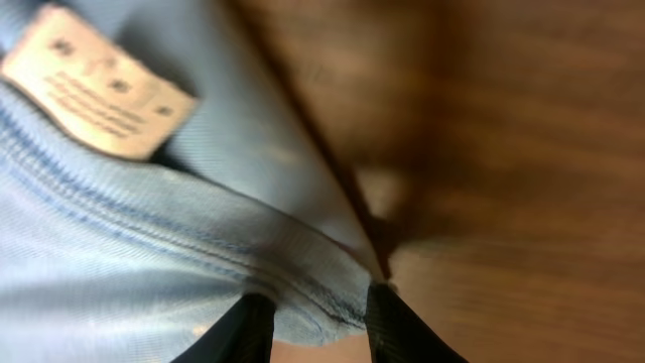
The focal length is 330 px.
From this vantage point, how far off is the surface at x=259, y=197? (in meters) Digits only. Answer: 0.098
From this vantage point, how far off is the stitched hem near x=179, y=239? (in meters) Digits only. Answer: 0.098
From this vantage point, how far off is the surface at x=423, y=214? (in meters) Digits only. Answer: 0.100
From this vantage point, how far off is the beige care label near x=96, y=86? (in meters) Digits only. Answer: 0.084
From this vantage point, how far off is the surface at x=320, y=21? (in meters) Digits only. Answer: 0.083
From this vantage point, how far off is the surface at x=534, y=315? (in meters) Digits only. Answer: 0.108
